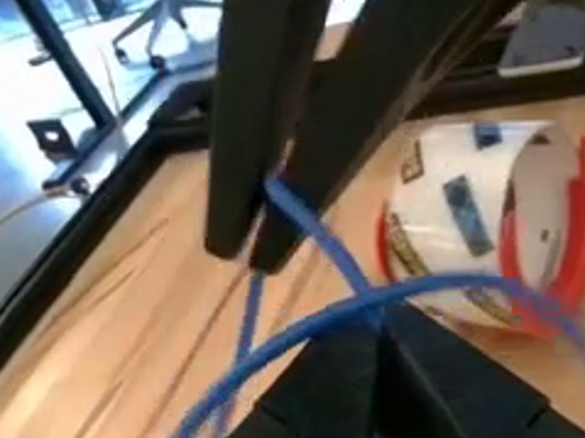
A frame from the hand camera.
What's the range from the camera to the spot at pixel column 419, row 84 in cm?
11.6 centimeters

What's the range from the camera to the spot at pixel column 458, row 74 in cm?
51.2 centimeters

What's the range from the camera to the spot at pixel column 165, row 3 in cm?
328.4 centimeters

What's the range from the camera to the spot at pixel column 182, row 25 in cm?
341.4 centimeters

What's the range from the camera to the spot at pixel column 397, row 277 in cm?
31.4 centimeters

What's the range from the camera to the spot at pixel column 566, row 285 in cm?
32.3 centimeters

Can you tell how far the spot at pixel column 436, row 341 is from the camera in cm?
9.1 centimeters

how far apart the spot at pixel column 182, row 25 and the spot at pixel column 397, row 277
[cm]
325.9 centimeters

